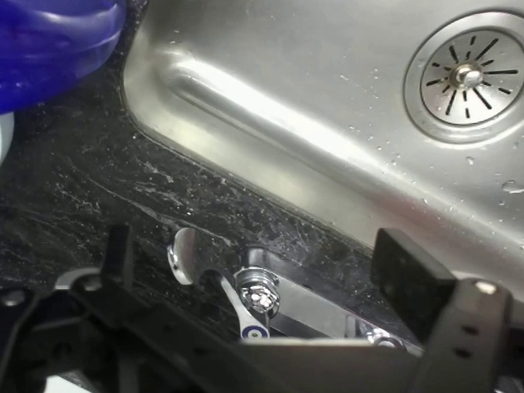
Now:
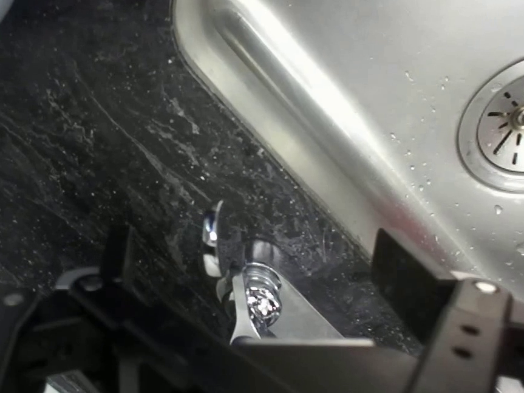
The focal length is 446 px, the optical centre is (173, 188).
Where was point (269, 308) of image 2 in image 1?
[269, 301]
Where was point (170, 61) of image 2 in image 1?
[134, 136]
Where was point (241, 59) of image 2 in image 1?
[201, 110]
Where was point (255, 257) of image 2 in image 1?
[250, 263]
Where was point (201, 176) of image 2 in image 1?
[187, 212]
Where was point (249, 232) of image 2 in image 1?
[240, 245]
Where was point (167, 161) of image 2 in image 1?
[159, 209]
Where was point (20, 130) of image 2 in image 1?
[46, 218]
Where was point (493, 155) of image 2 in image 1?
[446, 116]
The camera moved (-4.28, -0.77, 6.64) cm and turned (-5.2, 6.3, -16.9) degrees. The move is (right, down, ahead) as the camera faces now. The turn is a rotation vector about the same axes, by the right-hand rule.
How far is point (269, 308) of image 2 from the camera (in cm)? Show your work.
In image 1: (269, 301)
Lens distortion: small
With the camera's turn undone = (269, 301) rotated by (5.2, -6.3, 16.9) degrees = (188, 273)
Parallax in x = 188 − 269 = -81 px
Pixels from centre = 188 − 173 = 15 px
Depth = (focal length × move right − pixels from centre × move ahead) ÷ parallax = (446 × (-4.28) − 15 × 6.64) ÷ (-81) = (-1908.88 − 99.6) ÷ (-81) = -2008.48 ÷ (-81) = 24.8 cm
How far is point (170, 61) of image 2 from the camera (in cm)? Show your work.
In image 1: (134, 136)
Lens distortion: small
With the camera's turn undone = (134, 136) rotated by (5.2, -6.3, 16.9) degrees = (107, 77)
Parallax in x = 107 − 170 = -63 px
Pixels from centre = 107 − 173 = -66 px
Depth = (focal length × move right − pixels from centre × move ahead) ÷ parallax = (446 × (-4.28) − (-66) × 6.64) ÷ (-63) = (-1908.88 − (-438.24)) ÷ (-63) = -1470.64 ÷ (-63) = 23.3 cm
